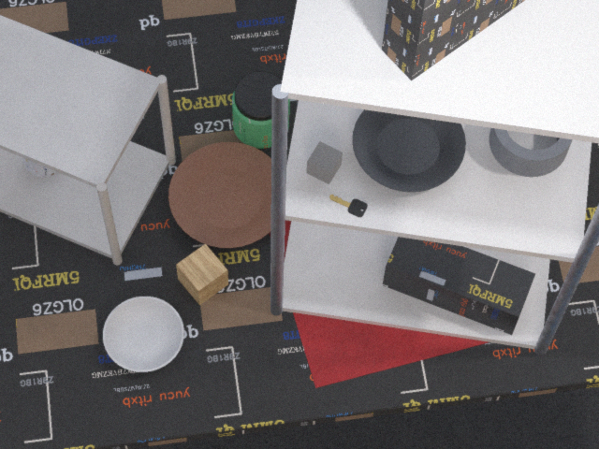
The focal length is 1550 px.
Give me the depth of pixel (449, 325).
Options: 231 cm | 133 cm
231 cm
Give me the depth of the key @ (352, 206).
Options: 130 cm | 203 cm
203 cm
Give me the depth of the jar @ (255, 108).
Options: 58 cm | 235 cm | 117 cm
235 cm
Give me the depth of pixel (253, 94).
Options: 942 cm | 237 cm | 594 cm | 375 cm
237 cm
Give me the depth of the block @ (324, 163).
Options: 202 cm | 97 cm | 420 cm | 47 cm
202 cm
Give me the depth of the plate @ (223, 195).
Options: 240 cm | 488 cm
240 cm
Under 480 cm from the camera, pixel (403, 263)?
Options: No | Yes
Yes
